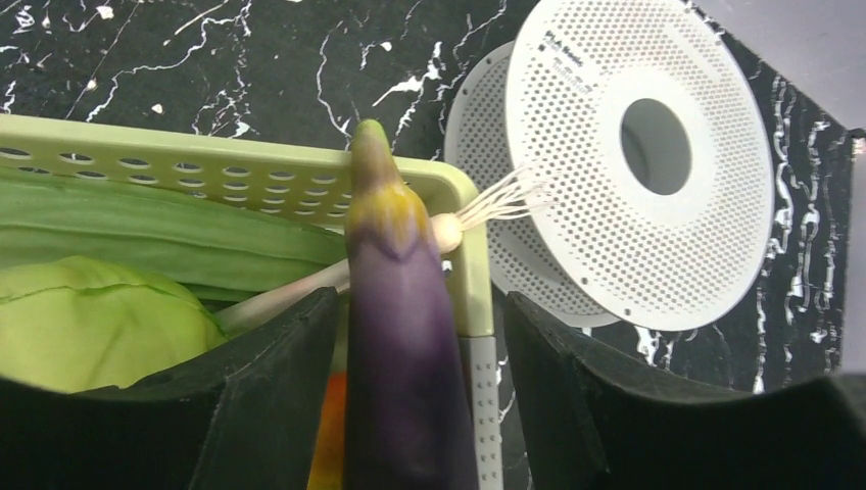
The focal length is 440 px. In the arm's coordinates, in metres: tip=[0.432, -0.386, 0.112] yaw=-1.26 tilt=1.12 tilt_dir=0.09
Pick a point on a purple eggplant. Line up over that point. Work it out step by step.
Purple eggplant: pixel (403, 338)
Where the gripper would land: (417, 301)
Offset right in the image ≈ -0.010 m
Offset up in the image ≈ -0.011 m
Image right, in the arm's axes = (cos(yaw), sin(yaw)) = (cos(-1.26), sin(-1.26)) = (0.306, -0.952)
Image up, in the arm's axes = (-sin(yaw), cos(yaw)) = (0.952, 0.306)
Move = offset right × image right + offset up × image up = -0.010 × (0.306, -0.952) + (-0.011) × (0.952, 0.306) = (-0.014, 0.006) m
New position = tip + move = (0.432, -0.386) + (-0.014, 0.006) = (0.418, -0.380) m
Length of the move = √((-0.014)² + 0.006²) = 0.015 m
Lined up to begin with (within 0.02 m)? 0.015 < 0.02, so yes
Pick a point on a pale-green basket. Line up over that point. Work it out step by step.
Pale-green basket: pixel (235, 174)
Where the gripper would land: (417, 301)
Offset right in the image ≈ -0.060 m
Offset up in the image ≈ 0.042 m
Image right, in the arm's axes = (cos(yaw), sin(yaw)) = (cos(-1.26), sin(-1.26)) = (0.306, -0.952)
Image up, in the arm's axes = (-sin(yaw), cos(yaw)) = (0.952, 0.306)
Move = offset right × image right + offset up × image up = -0.060 × (0.306, -0.952) + 0.042 × (0.952, 0.306) = (0.022, 0.070) m
New position = tip + move = (0.432, -0.386) + (0.022, 0.070) = (0.454, -0.316) m
Length of the move = √(0.022² + 0.070²) = 0.073 m
Lined up to begin with (within 0.02 m)? 0.073 ≥ 0.02, so no
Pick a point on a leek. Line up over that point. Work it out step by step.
Leek: pixel (153, 239)
Where the gripper would land: (417, 301)
Offset right in the image ≈ -0.083 m
Offset up in the image ≈ 0.019 m
Image right, in the arm's axes = (cos(yaw), sin(yaw)) = (cos(-1.26), sin(-1.26)) = (0.306, -0.952)
Image up, in the arm's axes = (-sin(yaw), cos(yaw)) = (0.952, 0.306)
Move = offset right × image right + offset up × image up = -0.083 × (0.306, -0.952) + 0.019 × (0.952, 0.306) = (-0.007, 0.085) m
New position = tip + move = (0.432, -0.386) + (-0.007, 0.085) = (0.425, -0.301) m
Length of the move = √((-0.007)² + 0.085²) = 0.085 m
Lined up to begin with (within 0.02 m)? 0.085 ≥ 0.02, so no
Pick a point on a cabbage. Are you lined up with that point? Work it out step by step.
Cabbage: pixel (93, 315)
Where the gripper would land: (417, 301)
Offset right in the image ≈ -0.086 m
Offset up in the image ≈ -0.007 m
Image right, in the arm's axes = (cos(yaw), sin(yaw)) = (cos(-1.26), sin(-1.26)) = (0.306, -0.952)
Image up, in the arm's axes = (-sin(yaw), cos(yaw)) = (0.952, 0.306)
Move = offset right × image right + offset up × image up = -0.086 × (0.306, -0.952) + (-0.007) × (0.952, 0.306) = (-0.033, 0.080) m
New position = tip + move = (0.432, -0.386) + (-0.033, 0.080) = (0.399, -0.306) m
Length of the move = √((-0.033)² + 0.080²) = 0.087 m
Lined up (within 0.02 m)? 0.087 ≥ 0.02, so no
